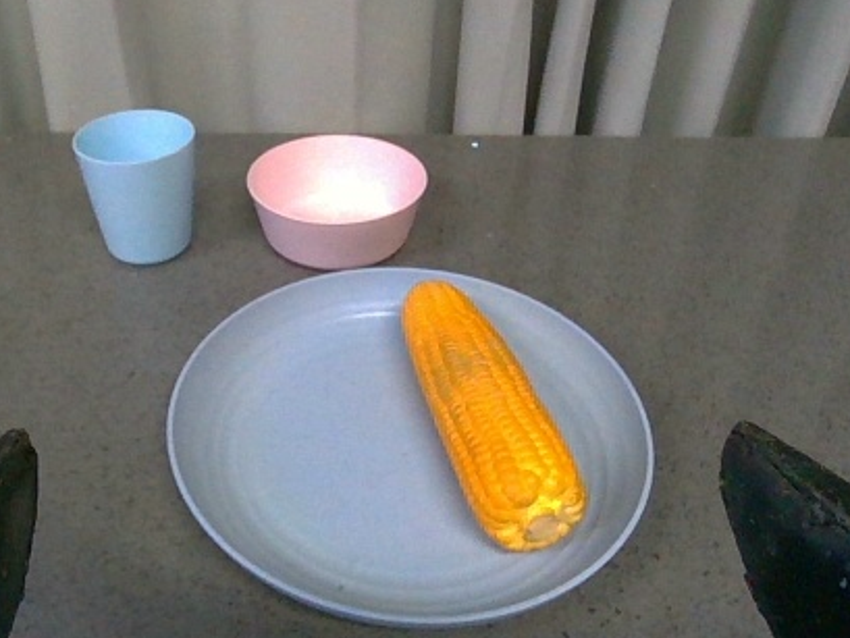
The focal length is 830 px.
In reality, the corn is 0.05 m wide.
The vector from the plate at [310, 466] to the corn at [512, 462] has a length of 0.10 m.
